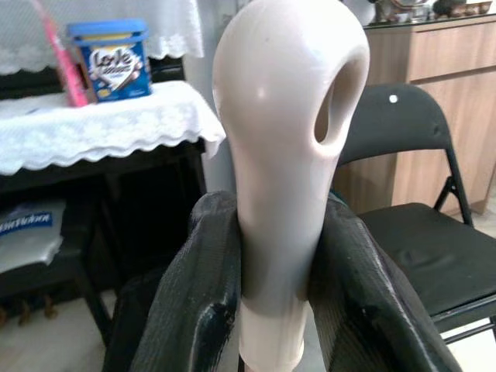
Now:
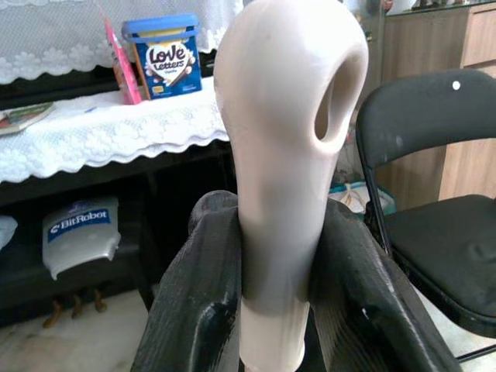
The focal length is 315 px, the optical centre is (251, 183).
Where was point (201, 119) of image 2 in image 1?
[146, 124]
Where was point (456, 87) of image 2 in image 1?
[393, 100]
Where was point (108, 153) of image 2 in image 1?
[48, 155]
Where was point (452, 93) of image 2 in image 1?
[390, 106]
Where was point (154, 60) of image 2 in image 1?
[99, 64]
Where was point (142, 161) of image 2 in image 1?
[84, 165]
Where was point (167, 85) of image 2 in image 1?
[113, 89]
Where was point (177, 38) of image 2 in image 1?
[122, 43]
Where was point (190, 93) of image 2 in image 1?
[138, 97]
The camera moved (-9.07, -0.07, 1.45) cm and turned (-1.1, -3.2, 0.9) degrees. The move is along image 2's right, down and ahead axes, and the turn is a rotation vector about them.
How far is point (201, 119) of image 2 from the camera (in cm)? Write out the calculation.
Same point in image 1: (146, 124)
Lens distortion: small
Corrected for the turn = (146, 124) rotated by (1.1, 3.2, -0.9) degrees = (164, 120)
Parallax in x = 164 - 201 = -37 px
Pixels from centre = 164 - 251 = -87 px
Depth = (focal length * move right - pixels from centre * move ahead) / parallax = (315 * (-9.07) - (-87) * 1.45) / (-37) = (-2857.05 - (-126.15)) / (-37) = -2730.9 / (-37) = 73.8 cm
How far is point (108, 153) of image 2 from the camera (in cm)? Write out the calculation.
Same point in image 1: (48, 155)
Lens distortion: small
Corrected for the turn = (48, 155) rotated by (1.1, 3.2, -0.9) degrees = (71, 153)
Parallax in x = 71 - 108 = -37 px
Pixels from centre = 71 - 251 = -180 px
Depth = (focal length * move right - pixels from centre * move ahead) / parallax = (315 * (-9.07) - (-180) * 1.45) / (-37) = (-2857.05 - (-261)) / (-37) = -2596.05 / (-37) = 70.2 cm
